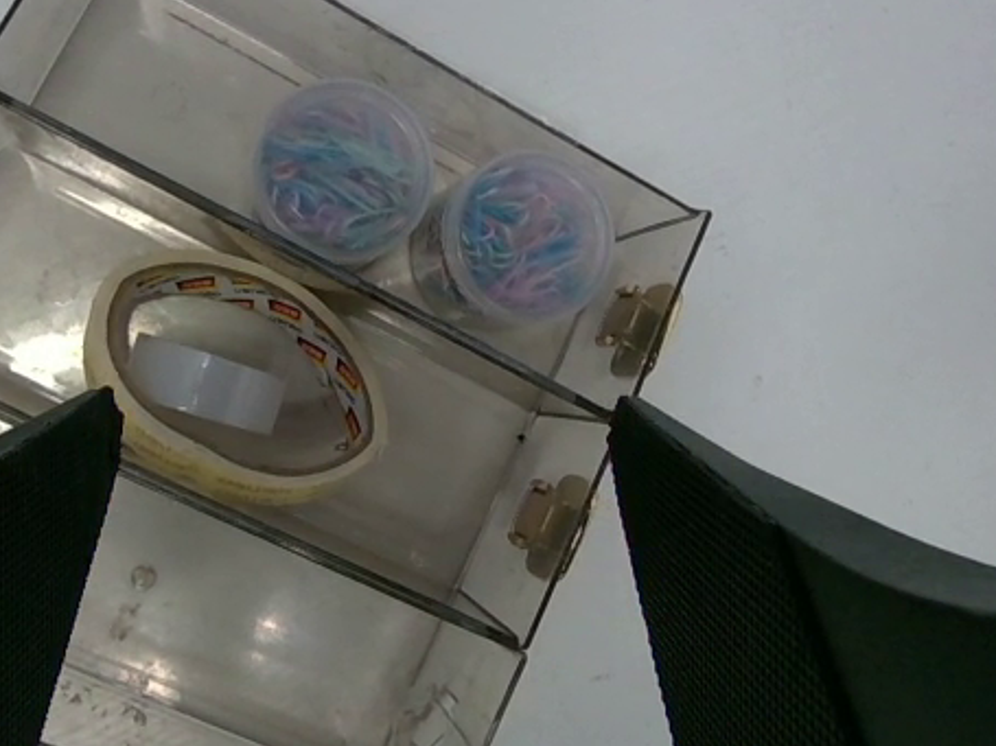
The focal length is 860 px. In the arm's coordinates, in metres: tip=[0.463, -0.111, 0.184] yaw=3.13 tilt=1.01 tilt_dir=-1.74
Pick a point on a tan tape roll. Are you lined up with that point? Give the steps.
Tan tape roll: pixel (202, 274)
Where the gripper would land if lowered vertically: (281, 404)
Gap right in the image ≈ -0.026 m
Gap up in the image ≈ 0.045 m
Image right, in the arm's axes = (cos(yaw), sin(yaw)) = (cos(3.13), sin(3.13)) = (-1.000, 0.012)
Image up, in the arm's axes = (-sin(yaw), cos(yaw)) = (-0.012, -1.000)
Move = gap right · image right + gap up · image up = -0.026 · (-1.000, 0.012) + 0.045 · (-0.012, -1.000) = (0.025, -0.045) m
Target = tip + move = (0.463, -0.111) + (0.025, -0.045) = (0.488, -0.156) m
Length of the move = √(0.025² + (-0.045)²) = 0.051 m
Lined up (within 0.02 m)? 0.051 ≥ 0.02, so no
